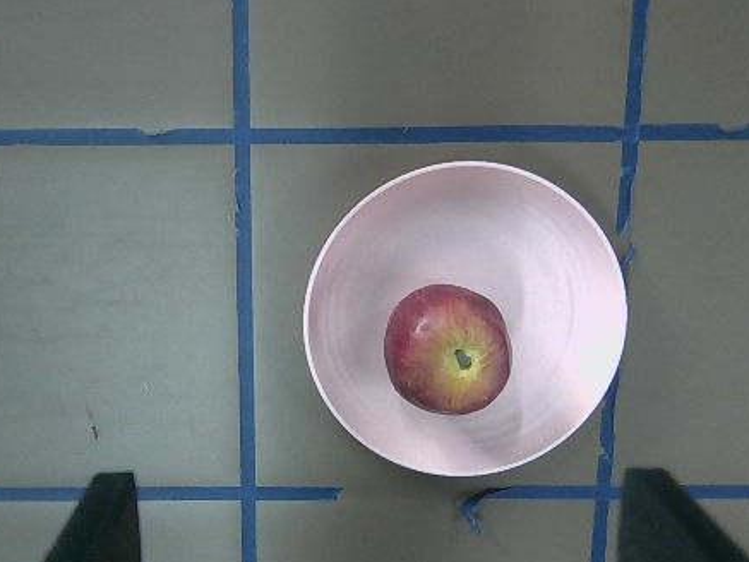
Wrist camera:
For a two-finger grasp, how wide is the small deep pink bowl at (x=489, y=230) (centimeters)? It measures about 19.5 cm.
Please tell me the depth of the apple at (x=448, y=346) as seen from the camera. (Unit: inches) The apple at (x=448, y=346) sits about 17.3 in away.
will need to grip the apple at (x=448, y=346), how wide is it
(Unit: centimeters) I'd estimate 7.0 cm.
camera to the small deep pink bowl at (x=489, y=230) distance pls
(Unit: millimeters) It's roughly 493 mm from the lens.
